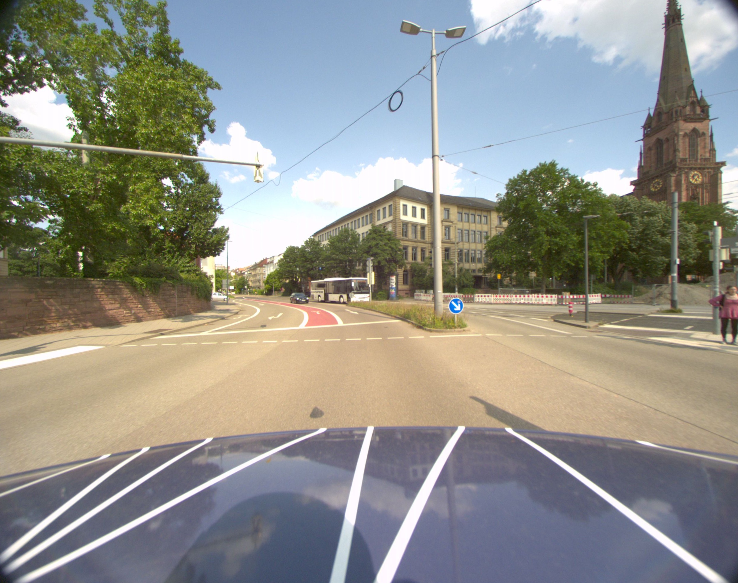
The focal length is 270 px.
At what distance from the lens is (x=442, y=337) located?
9.51 meters

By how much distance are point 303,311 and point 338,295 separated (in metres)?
9.94

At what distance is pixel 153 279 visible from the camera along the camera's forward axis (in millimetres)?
17677

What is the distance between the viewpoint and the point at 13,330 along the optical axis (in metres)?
10.3

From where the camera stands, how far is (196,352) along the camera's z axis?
27.4ft

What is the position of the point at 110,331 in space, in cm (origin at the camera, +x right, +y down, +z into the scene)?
(-1228, 190, 1288)

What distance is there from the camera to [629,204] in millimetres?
39305

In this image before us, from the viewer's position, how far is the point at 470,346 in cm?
809

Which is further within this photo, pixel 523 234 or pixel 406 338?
pixel 523 234

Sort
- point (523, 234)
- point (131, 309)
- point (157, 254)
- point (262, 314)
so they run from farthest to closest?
point (523, 234) > point (157, 254) > point (262, 314) > point (131, 309)

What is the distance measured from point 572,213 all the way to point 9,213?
2048 inches

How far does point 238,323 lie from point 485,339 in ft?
44.8

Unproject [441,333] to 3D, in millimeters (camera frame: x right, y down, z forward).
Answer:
(2663, 1544, 9841)

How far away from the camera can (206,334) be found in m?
12.1

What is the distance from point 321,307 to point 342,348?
21.3m

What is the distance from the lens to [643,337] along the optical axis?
9.49 m

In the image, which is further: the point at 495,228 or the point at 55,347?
the point at 495,228

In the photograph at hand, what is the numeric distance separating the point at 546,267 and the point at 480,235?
871 inches

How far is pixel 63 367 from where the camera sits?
7.13 meters

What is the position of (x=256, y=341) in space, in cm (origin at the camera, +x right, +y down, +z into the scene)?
(-414, 185, 987)

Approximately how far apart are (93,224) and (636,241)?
5711cm

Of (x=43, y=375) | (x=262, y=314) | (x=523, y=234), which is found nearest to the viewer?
(x=43, y=375)

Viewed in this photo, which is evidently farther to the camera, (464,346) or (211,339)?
(211,339)
